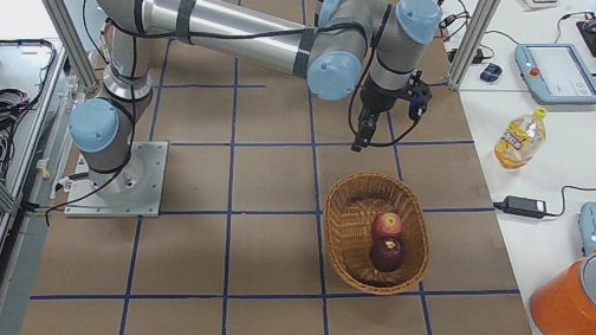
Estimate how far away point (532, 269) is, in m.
1.18
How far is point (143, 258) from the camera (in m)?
1.12
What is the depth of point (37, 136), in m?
2.20
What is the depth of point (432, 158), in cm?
126.6
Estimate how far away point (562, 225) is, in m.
1.24
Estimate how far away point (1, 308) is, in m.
1.90
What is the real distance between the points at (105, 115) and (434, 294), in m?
0.90
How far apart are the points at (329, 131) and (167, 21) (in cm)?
71.2
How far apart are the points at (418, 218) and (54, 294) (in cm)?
91.5
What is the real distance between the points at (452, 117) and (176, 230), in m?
0.90
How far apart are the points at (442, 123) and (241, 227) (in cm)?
70.7
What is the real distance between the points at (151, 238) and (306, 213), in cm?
41.6
